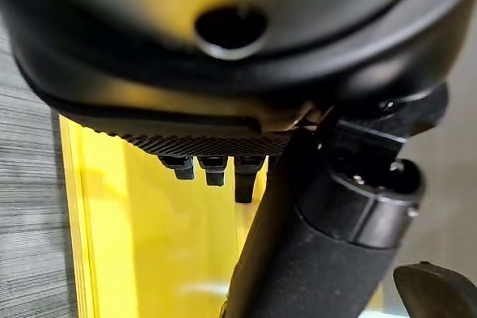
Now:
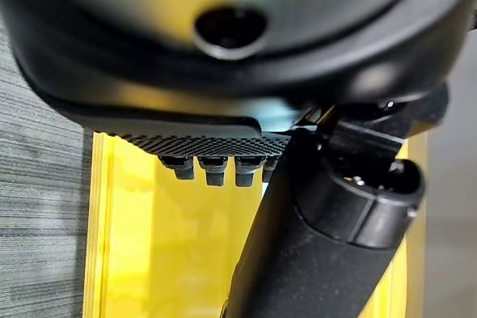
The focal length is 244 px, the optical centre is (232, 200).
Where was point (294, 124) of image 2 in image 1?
on the gripper
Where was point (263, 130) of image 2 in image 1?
on the gripper
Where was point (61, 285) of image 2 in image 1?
[55, 275]
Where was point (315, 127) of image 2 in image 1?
on the gripper
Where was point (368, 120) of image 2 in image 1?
on the gripper
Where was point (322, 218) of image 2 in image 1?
on the gripper
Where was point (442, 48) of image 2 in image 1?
on the gripper
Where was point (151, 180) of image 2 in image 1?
[120, 165]
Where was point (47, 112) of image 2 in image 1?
[15, 113]
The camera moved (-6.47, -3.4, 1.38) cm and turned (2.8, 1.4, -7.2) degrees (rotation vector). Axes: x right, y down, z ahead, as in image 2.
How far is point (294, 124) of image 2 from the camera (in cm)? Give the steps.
Match in image 1: it moves with the camera, so can't triangulate
Depth ≈ 6.9 cm
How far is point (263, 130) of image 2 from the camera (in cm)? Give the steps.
Match in image 1: it moves with the camera, so can't triangulate
Depth ≈ 7.4 cm
